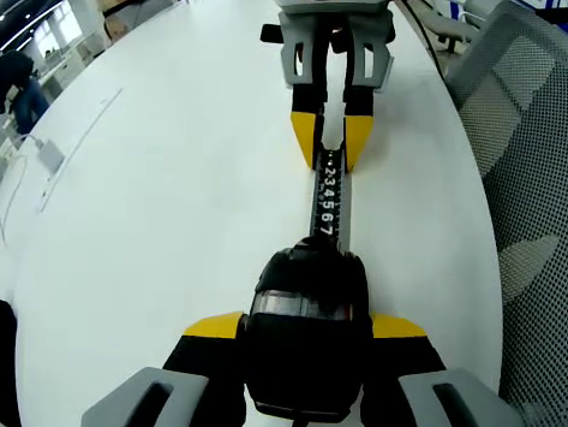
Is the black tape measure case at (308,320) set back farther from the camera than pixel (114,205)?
No
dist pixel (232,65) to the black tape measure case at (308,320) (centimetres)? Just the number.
39.1
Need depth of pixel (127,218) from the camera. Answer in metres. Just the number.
0.229
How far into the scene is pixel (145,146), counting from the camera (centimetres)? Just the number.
28.2
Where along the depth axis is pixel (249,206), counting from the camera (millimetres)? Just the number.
209
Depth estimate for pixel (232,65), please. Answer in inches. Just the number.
13.7
